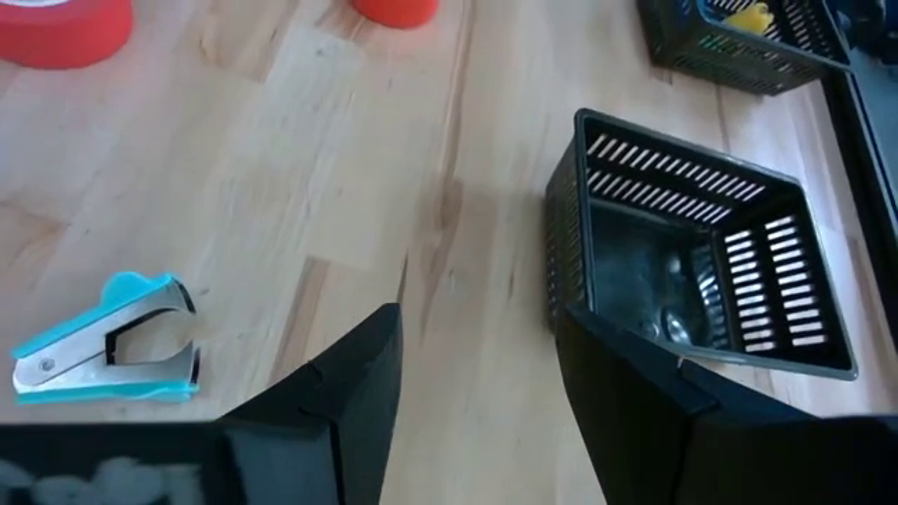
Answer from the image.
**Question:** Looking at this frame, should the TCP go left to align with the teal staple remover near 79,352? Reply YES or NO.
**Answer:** YES.

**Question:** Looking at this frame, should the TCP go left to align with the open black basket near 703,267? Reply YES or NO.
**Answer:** NO.

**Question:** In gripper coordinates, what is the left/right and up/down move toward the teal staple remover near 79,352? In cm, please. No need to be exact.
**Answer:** 13 centimetres left, 3 centimetres down.

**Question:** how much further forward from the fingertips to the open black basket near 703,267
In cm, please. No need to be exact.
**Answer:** 17 centimetres.

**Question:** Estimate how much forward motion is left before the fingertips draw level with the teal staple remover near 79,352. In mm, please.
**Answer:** 32 millimetres.

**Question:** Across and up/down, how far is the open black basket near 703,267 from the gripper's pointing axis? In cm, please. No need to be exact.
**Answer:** 15 centimetres right, 5 centimetres down.

